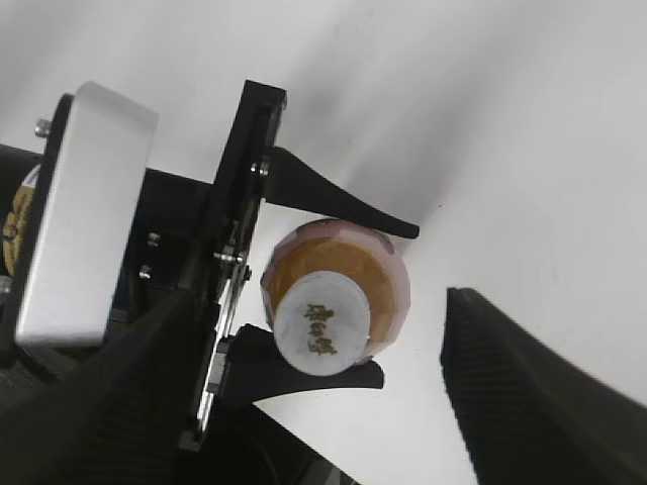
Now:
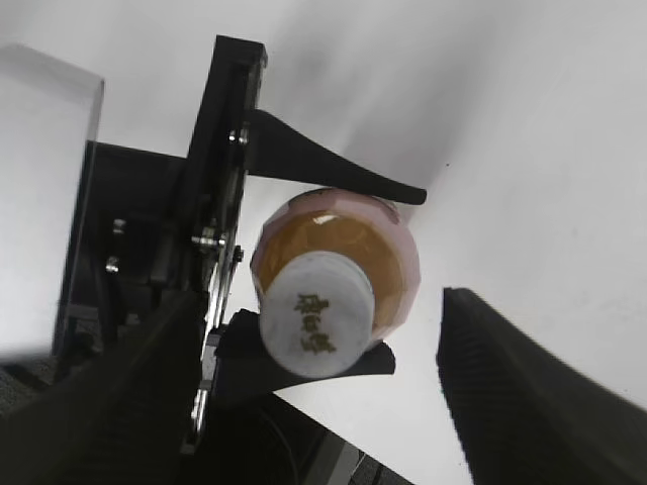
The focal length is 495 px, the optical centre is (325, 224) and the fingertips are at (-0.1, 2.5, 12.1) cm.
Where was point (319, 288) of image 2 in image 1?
[326, 300]
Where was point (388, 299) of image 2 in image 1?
[382, 317]
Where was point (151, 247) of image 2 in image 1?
[179, 258]
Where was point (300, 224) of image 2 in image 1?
[308, 248]
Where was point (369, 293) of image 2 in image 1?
[367, 308]
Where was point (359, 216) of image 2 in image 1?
[359, 245]
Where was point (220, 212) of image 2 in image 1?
[239, 233]
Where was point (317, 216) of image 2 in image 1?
[324, 242]
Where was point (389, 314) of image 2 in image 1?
[382, 331]
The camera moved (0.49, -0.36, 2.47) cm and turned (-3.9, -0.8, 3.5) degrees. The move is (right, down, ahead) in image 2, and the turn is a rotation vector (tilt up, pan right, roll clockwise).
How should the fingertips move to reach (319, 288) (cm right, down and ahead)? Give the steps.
In image 1: (326, 300)
Lens distortion: small
With the camera's turn undone = (326, 300) rotated by (3.9, 0.8, -3.5) degrees = (336, 265)
Disparity in y = 265 - 288 = -23 px
Pixels from centre = 265 - 224 = 41 px
Depth = (focal length · move down - pixels from centre · move ahead) / disparity = (495 · (-0.36) - 41 · 2.47) / (-23) = (-178.2 - 101.27) / (-23) = -279.47 / (-23) = 12.2 cm
Right of the camera = (x - centre x) · depth / focal length = (319 - 325) · 12.2 / 495 = -0.1 cm
Down from the camera = (y - centre y) · depth / focal length = (288 - 224) · 12.2 / 495 = 1.6 cm
Offset = (right, down, depth) - fingertips = (-0.1, 1.6, 12.2) - (-0.1, 2.5, 12.1) = (0.0, -0.9, 0.1) cm
Between the fingers? yes
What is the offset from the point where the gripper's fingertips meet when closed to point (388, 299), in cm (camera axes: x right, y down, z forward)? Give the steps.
In image 1: (382, 317)
Lens distortion: small
With the camera's turn undone = (382, 317) rotated by (3.9, 0.8, -3.5) degrees = (393, 279)
Disparity in y = 279 - 299 = -20 px
Pixels from centre = 279 - 224 = 55 px
Depth = (focal length · move down - pixels from centre · move ahead) / disparity = (495 · (-0.36) - 55 · 2.47) / (-20) = (-178.2 - 135.85) / (-20) = -314.05 / (-20) = 15.7 cm
Right of the camera = (x - centre x) · depth / focal length = (388 - 325) · 15.7 / 495 = 2.0 cm
Down from the camera = (y - centre y) · depth / focal length = (299 - 224) · 15.7 / 495 = 2.4 cm
Offset = (right, down, depth) - fingertips = (2.0, 2.4, 15.7) - (-0.1, 2.5, 12.1) = (2.1, -0.1, 3.6) cm
Between the fingers? no
